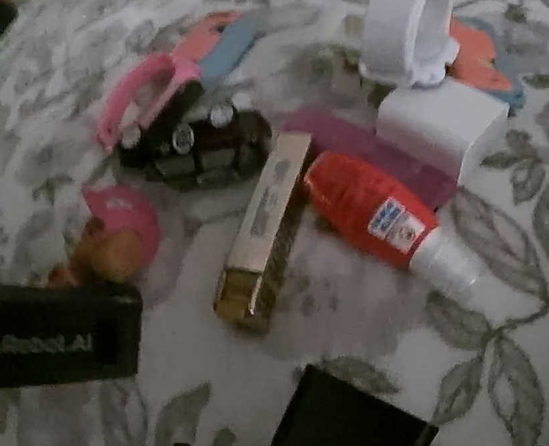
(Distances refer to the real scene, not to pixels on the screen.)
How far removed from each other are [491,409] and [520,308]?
0.041m

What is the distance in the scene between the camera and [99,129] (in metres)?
0.219

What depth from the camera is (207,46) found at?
0.750 feet

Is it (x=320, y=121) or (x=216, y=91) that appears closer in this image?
(x=320, y=121)

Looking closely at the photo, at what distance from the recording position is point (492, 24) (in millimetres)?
216

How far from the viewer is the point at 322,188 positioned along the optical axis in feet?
0.512

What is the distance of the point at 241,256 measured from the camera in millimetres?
145

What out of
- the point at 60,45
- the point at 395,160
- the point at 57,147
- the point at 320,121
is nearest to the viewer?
the point at 395,160

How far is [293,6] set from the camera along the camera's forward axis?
0.269 metres

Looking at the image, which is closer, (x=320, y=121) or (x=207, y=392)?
(x=207, y=392)

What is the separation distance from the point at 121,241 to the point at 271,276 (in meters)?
0.061

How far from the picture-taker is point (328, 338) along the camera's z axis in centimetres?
14.2

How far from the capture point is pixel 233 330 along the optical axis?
152mm

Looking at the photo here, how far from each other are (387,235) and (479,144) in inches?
2.22

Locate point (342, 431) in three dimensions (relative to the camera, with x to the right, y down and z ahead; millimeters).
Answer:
(17, 56, 99)

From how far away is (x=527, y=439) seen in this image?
105mm

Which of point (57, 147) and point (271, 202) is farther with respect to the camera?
point (57, 147)

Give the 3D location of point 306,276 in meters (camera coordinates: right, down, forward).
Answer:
(0.012, 0.021, 0.157)

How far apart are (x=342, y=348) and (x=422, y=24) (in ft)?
0.506

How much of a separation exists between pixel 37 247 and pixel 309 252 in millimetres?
158

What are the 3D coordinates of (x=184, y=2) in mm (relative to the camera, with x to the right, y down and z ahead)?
(-85, -195, 314)

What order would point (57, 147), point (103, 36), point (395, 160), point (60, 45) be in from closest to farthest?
point (395, 160), point (57, 147), point (103, 36), point (60, 45)

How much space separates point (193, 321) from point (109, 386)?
0.048m
